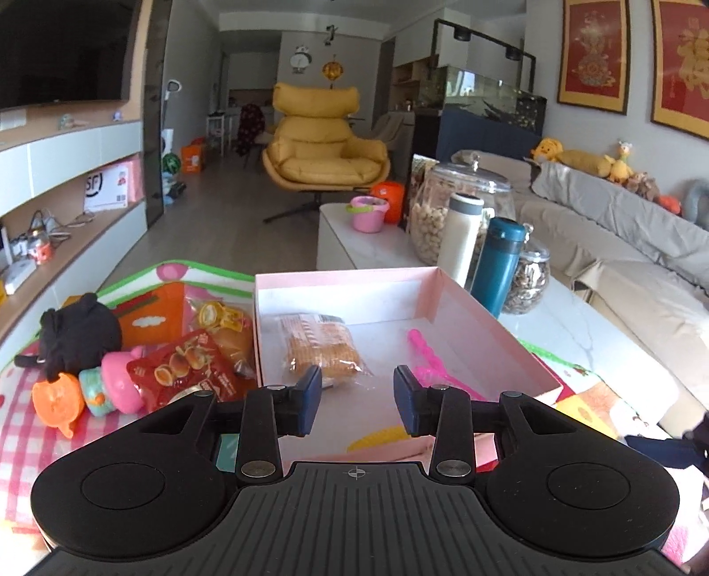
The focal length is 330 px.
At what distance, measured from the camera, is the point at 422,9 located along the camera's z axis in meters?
3.112

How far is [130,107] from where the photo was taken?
1454mm

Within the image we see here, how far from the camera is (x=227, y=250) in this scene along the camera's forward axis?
177.7 centimetres

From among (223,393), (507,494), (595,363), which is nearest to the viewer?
(507,494)

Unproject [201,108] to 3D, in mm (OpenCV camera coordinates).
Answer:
(-2267, -2709, 4001)

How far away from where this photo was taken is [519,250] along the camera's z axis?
48.4 cm

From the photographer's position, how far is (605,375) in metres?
0.497

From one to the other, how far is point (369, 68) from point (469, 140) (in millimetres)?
3717

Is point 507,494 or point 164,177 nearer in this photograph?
point 507,494

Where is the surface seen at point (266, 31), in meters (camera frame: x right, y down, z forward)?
(-1.404, -4.133, 3.930)

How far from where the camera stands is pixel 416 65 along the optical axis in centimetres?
361.3

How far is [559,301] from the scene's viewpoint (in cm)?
74.8

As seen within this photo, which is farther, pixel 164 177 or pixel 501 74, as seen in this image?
pixel 501 74

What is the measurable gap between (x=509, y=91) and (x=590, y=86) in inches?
26.88

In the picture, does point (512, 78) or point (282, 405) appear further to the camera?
point (512, 78)

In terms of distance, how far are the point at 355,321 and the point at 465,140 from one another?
2189 mm

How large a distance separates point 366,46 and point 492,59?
2.770m

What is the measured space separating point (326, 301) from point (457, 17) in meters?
4.175

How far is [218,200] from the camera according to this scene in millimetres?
2606

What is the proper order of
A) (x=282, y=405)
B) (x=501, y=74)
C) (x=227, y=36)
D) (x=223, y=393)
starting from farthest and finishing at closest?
(x=227, y=36) > (x=501, y=74) > (x=223, y=393) > (x=282, y=405)

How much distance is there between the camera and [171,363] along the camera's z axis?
22.6 centimetres

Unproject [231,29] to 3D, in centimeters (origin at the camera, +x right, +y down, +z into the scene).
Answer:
(-195.5, -414.6, 373.9)

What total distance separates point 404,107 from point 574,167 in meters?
2.977
